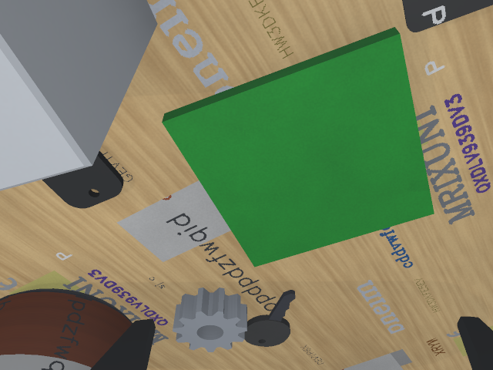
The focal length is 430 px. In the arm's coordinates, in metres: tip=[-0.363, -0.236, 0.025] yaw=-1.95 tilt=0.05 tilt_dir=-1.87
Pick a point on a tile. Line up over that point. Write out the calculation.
Tile: pixel (310, 150)
Where the gripper would land: (290, 189)
Gap right in the image ≈ 0.007 m
Gap up in the image ≈ 0.018 m
Image right, in the arm's axes = (cos(yaw), sin(yaw)) = (cos(-1.95), sin(-1.95)) = (-0.370, -0.929)
Image up, in the arm's axes = (-sin(yaw), cos(yaw)) = (0.929, -0.370)
Move = gap right * image right + gap up * image up = 0.007 * (-0.370, -0.929) + 0.018 * (0.929, -0.370) = (0.014, -0.013) m
Target = tip + move = (-0.363, -0.236) + (0.014, -0.013) = (-0.349, -0.249) m
Distance to move = sqrt(0.014^2 + (-0.013)^2) = 0.019 m
Lined up before the move (within 0.02 m)? 0.019 < 0.02, so yes
